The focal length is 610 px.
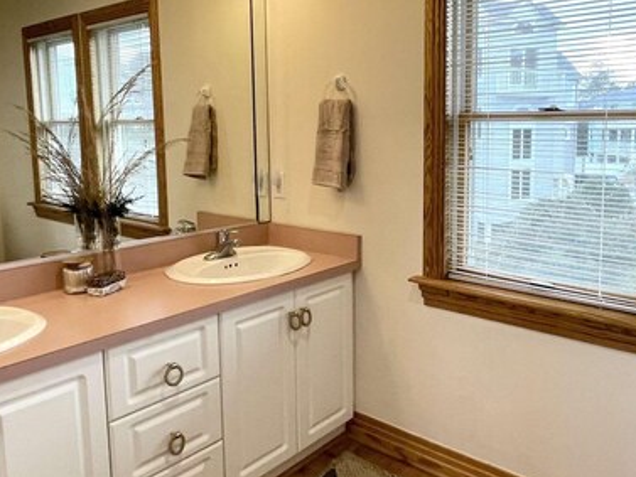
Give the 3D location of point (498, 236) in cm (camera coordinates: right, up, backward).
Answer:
(61, 1, -221)

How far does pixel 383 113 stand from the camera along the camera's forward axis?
233 cm

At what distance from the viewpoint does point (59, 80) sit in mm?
1891

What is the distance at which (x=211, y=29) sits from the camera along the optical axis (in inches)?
94.7

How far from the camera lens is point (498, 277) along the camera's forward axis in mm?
2232

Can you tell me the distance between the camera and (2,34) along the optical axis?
1.72 metres

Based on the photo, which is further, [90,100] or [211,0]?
[211,0]

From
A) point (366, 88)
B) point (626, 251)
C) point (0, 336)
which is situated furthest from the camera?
point (366, 88)

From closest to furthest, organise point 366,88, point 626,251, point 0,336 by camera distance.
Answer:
point 0,336 < point 626,251 < point 366,88

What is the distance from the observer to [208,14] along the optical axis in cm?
238

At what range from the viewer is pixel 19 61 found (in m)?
1.77

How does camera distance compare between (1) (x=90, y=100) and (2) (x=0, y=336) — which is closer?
(2) (x=0, y=336)

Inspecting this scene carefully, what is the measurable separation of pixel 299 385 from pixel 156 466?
2.26 ft

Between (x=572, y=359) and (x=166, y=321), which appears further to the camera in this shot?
(x=572, y=359)

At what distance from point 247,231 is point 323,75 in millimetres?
738

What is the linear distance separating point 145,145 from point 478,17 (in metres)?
1.26

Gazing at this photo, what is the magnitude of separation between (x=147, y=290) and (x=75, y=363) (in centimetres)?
50

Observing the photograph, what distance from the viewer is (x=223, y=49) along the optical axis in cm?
247

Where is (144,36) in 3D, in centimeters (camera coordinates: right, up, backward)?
(-65, 75, -216)

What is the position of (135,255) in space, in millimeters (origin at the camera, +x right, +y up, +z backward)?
(-683, -63, -2200)

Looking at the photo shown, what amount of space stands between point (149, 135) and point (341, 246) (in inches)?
35.3

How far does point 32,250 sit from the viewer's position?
187 centimetres

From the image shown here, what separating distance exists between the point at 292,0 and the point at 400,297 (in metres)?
1.29
